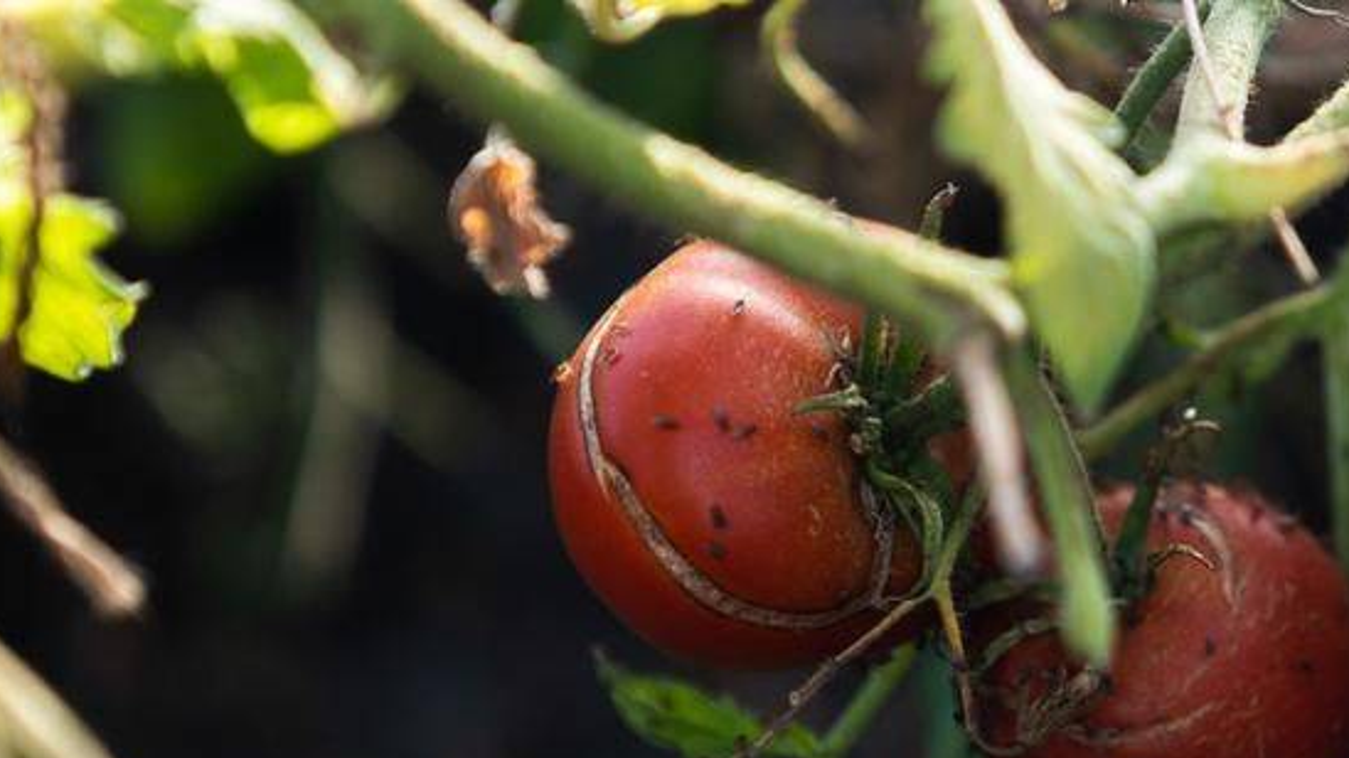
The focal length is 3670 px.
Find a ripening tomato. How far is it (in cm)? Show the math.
Position in the image: (722, 468)
Edges: (663, 262), (781, 665)
Apparent size = sqrt((781 - 663)^2 + (665 - 262)^2) = 420 px
Real size: about 6.4 cm
Distance from the camera = focal length * real size / apparent size = 3670 * 6.4 / 420 = 55.9 cm
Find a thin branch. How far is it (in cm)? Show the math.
Position in the image: (1202, 367)
Edges: (1081, 446), (1323, 289)
Apparent size = sqrt((1323 - 1081)^2 + (446 - 289)^2) = 288 px
Real size: about 5.0 cm
Distance from the camera = focal length * real size / apparent size = 3670 * 5.0 / 288 = 63.7 cm
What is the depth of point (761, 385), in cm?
55.3
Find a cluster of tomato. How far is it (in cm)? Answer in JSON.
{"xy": [830, 559], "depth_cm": 55.6}
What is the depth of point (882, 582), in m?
0.559
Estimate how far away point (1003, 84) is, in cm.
46.9
